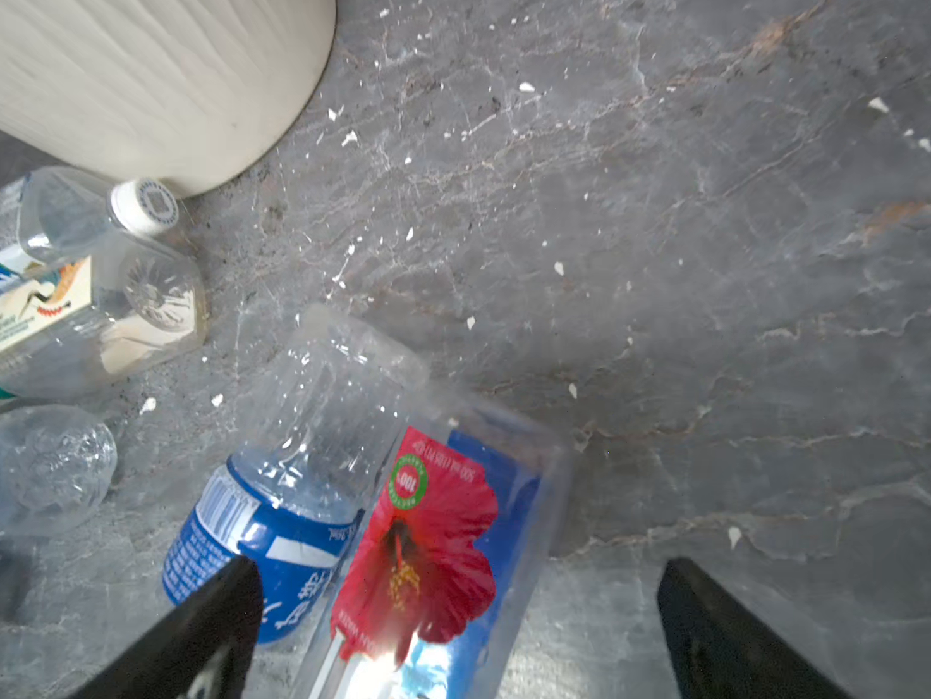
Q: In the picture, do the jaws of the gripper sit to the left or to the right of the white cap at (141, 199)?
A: Right
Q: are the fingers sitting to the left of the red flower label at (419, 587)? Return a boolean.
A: False
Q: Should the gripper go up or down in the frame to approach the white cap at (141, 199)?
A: Up
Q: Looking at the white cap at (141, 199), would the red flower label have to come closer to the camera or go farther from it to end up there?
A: Farther
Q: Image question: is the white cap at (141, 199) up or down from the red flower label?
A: Up
